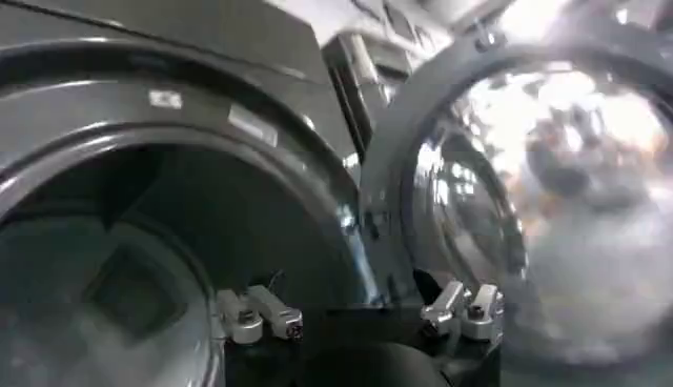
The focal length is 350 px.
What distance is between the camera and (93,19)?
0.37 metres
